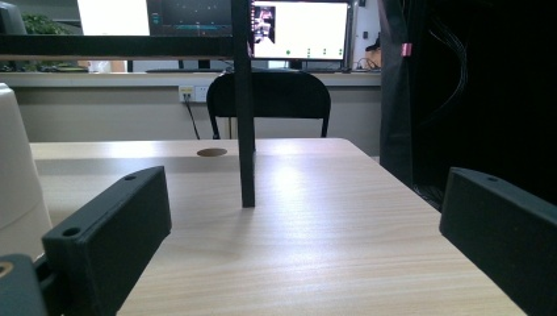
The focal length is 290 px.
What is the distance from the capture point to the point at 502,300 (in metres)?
0.19

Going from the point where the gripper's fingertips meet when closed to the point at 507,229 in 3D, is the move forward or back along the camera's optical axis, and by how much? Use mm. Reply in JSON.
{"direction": "back", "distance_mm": 38}

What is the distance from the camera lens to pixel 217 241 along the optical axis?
246 mm

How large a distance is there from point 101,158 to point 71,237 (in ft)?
1.56

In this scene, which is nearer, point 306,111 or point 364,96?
point 306,111

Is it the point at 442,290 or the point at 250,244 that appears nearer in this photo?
the point at 442,290

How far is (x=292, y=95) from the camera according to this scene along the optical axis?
95.1cm

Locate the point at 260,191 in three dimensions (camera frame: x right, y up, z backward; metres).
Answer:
(-0.020, -0.041, -0.346)

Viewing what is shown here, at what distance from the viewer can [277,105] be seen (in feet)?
3.15

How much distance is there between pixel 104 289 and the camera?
6.2 cm

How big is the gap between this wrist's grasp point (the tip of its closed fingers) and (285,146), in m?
0.42

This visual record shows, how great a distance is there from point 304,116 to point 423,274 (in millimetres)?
816

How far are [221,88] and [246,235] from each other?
2.316 feet

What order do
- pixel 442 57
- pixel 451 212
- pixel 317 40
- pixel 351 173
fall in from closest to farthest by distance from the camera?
pixel 451 212
pixel 351 173
pixel 442 57
pixel 317 40

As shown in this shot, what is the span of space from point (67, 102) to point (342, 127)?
1.33 meters

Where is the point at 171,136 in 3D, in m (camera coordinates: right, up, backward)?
(-0.528, 0.106, -1.423)

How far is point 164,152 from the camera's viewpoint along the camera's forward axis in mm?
502

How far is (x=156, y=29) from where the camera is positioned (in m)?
1.70

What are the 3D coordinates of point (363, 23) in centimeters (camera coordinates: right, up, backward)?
(118.2, 185.2, -392.5)

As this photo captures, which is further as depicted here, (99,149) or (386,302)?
(99,149)

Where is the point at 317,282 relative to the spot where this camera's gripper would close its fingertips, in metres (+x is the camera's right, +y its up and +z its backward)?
(0.019, -0.081, -0.087)

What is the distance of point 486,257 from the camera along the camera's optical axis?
8.0cm

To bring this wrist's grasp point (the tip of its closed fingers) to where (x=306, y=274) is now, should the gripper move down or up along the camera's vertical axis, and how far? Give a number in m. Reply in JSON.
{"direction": "down", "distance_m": 0.078}

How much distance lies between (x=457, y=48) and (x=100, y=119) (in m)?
1.62

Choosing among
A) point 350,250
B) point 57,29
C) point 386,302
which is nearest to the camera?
point 386,302

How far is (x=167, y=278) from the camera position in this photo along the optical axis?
0.20 meters

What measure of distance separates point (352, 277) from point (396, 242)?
0.07m
